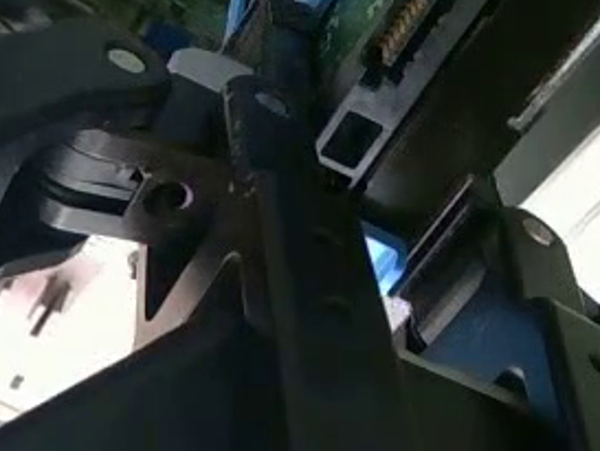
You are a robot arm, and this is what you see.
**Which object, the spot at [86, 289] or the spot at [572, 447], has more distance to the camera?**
the spot at [86, 289]

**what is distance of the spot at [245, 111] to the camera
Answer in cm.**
11.1cm

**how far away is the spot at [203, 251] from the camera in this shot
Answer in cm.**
10.2cm

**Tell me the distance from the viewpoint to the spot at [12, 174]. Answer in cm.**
9.8cm

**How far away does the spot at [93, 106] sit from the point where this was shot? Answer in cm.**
10.0cm

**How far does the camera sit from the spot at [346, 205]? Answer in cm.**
9.9cm

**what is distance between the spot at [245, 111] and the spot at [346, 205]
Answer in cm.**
2.2cm

